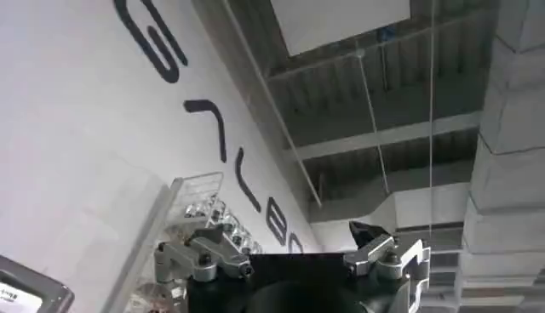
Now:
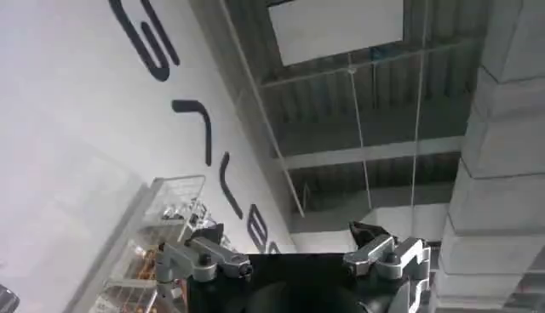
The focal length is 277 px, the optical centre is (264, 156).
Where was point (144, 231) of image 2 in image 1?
[170, 230]
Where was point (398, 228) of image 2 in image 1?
[417, 211]
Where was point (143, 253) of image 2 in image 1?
hidden
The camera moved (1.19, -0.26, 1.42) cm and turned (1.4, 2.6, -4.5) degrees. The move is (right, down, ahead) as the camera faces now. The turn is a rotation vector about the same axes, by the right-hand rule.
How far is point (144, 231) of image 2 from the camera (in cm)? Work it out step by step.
Same point in image 1: (170, 230)
Lens distortion: small
Without the rotation = (170, 230) rotated by (-1.4, -2.6, 4.5) degrees = (149, 230)
Parallax in x = 149 - 144 = 5 px, too small to triangulate
Depth: about 102.8 cm
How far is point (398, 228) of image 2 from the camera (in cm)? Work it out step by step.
Same point in image 1: (417, 211)
Lens distortion: small
Without the rotation = (417, 211) rotated by (-1.4, -2.6, 4.5) degrees = (397, 228)
Parallax in x = 397 - 398 = -1 px, too small to triangulate
Depth: about 372.3 cm
